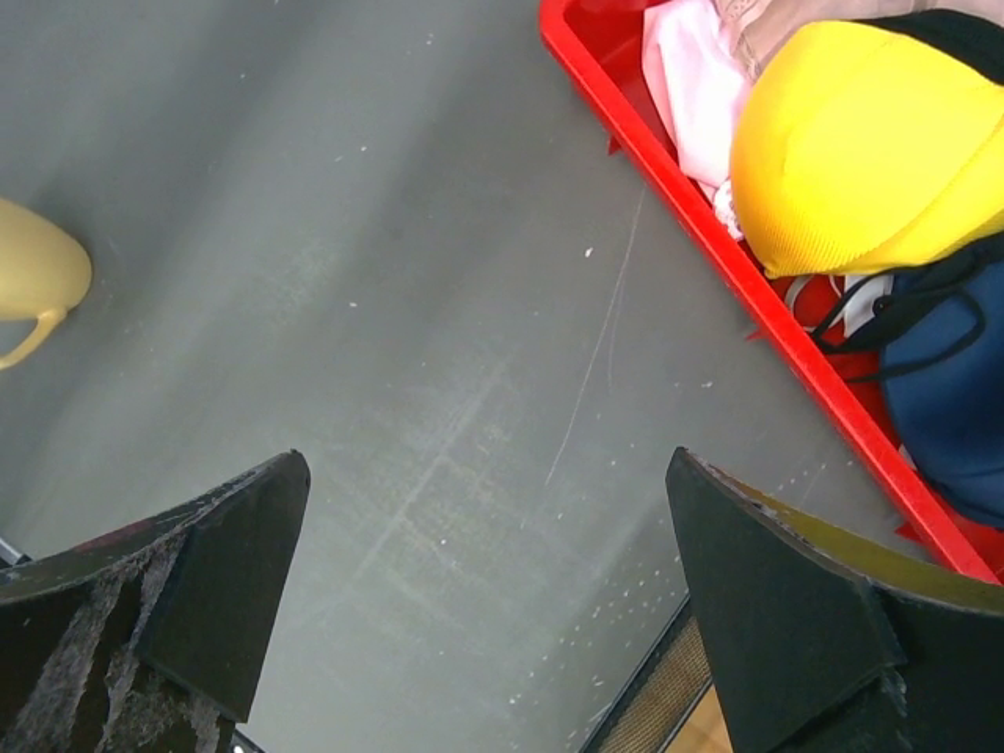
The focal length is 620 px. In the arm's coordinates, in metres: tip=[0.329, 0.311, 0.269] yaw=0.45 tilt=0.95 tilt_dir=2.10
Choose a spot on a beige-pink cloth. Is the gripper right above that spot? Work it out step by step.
Beige-pink cloth: at (758, 24)
Going straight down, the gripper lands at: (532, 442)
Error right in the picture ≈ 0.130 m
Error up in the picture ≈ 0.238 m
Picture right, in the arm's axes = (cos(yaw), sin(yaw)) = (cos(0.45), sin(0.45)) = (0.900, 0.435)
Picture up, in the arm's axes = (-sin(yaw), cos(yaw)) = (-0.435, 0.900)
Move = error right · picture right + error up · picture up = 0.130 · (0.900, 0.435) + 0.238 · (-0.435, 0.900) = (0.013, 0.271) m
Target = tip + move = (0.329, 0.311) + (0.013, 0.271) = (0.342, 0.582) m
Length of the move = √(0.013² + 0.271²) = 0.271 m
Lined up (within 0.02 m)? 0.271 ≥ 0.02, so no
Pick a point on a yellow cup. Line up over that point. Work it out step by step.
Yellow cup: at (43, 265)
Going straight down, the gripper lands at: (532, 442)
Error right in the picture ≈ -0.312 m
Error up in the picture ≈ 0.110 m
Picture right, in the arm's axes = (cos(yaw), sin(yaw)) = (cos(0.45), sin(0.45)) = (0.900, 0.435)
Picture up, in the arm's axes = (-sin(yaw), cos(yaw)) = (-0.435, 0.900)
Move = error right · picture right + error up · picture up = -0.312 · (0.900, 0.435) + 0.110 · (-0.435, 0.900) = (-0.329, -0.037) m
Target = tip + move = (0.329, 0.311) + (-0.329, -0.037) = (0.000, 0.274) m
Length of the move = √((-0.329)² + (-0.037)²) = 0.331 m
Lined up already (within 0.02 m)? 0.331 ≥ 0.02, so no
